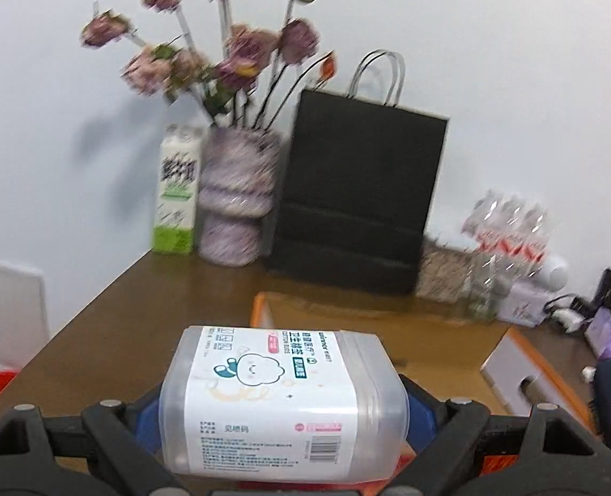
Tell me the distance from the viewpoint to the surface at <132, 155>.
The camera sees the surface at <132, 155> at a depth of 75.1 centimeters.
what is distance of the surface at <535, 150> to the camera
Relative to the camera, the surface at <535, 150> sits at a depth of 72.2 centimeters.
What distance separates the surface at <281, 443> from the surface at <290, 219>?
The distance of the surface at <281, 443> from the surface at <290, 219> is about 57.3 centimeters.
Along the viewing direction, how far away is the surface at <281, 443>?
In camera coordinates, the surface at <281, 443> has a depth of 10.7 centimeters.
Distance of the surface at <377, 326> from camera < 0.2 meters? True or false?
False.
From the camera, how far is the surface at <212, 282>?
Relative to the camera, the surface at <212, 282> sits at a depth of 61.7 centimeters.
